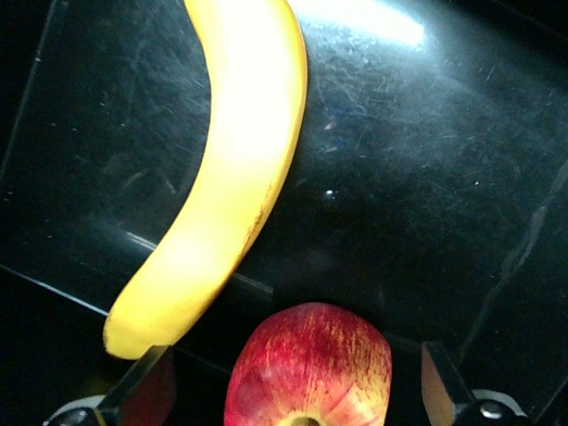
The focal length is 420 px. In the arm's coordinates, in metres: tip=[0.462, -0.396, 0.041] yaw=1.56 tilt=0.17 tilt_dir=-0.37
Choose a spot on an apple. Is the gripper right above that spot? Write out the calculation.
Apple: pixel (310, 381)
Going straight down, the gripper lands at: (300, 353)
Offset right in the image ≈ 0.005 m
Offset up in the image ≈ -0.001 m
Image right, in the arm's axes = (cos(yaw), sin(yaw)) = (cos(1.56), sin(1.56)) = (0.011, 1.000)
Image up, in the arm's axes = (-sin(yaw), cos(yaw)) = (-1.000, 0.011)
Move = offset right * image right + offset up * image up = 0.005 * (0.011, 1.000) + (-0.001) * (-1.000, 0.011) = (0.001, 0.005) m
Goal = tip + move = (0.462, -0.396) + (0.001, 0.005) = (0.463, -0.391) m
Distance to move = sqrt(0.001^2 + 0.005^2) = 0.005 m
Lined up (within 0.02 m)? 0.005 < 0.02, so yes
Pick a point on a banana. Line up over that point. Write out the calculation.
Banana: pixel (242, 17)
Going straight down, the gripper lands at: (300, 353)
Offset right in the image ≈ -0.018 m
Offset up in the image ≈ 0.125 m
Image right, in the arm's axes = (cos(yaw), sin(yaw)) = (cos(1.56), sin(1.56)) = (0.011, 1.000)
Image up, in the arm's axes = (-sin(yaw), cos(yaw)) = (-1.000, 0.011)
Move = offset right * image right + offset up * image up = -0.018 * (0.011, 1.000) + 0.125 * (-1.000, 0.011) = (-0.125, -0.017) m
Goal = tip + move = (0.462, -0.396) + (-0.125, -0.017) = (0.337, -0.413) m
Distance to move = sqrt((-0.125)^2 + (-0.017)^2) = 0.126 m
Already lined up (within 0.02 m)? 0.126 >= 0.02, so no
